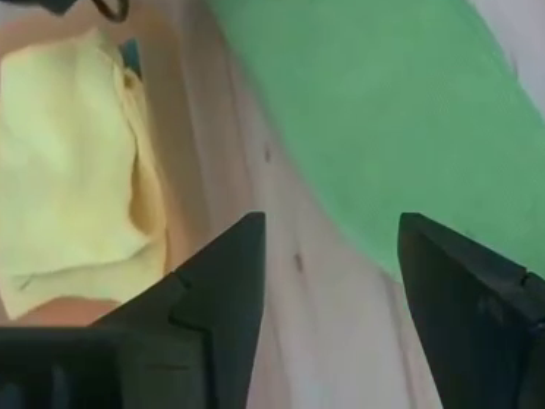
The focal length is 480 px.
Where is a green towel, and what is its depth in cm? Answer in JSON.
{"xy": [418, 135], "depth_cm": 30.4}
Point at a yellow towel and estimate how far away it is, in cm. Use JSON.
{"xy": [72, 203], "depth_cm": 31.4}
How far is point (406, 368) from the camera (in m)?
0.29
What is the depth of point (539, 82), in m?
0.29
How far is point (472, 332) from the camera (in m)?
0.07
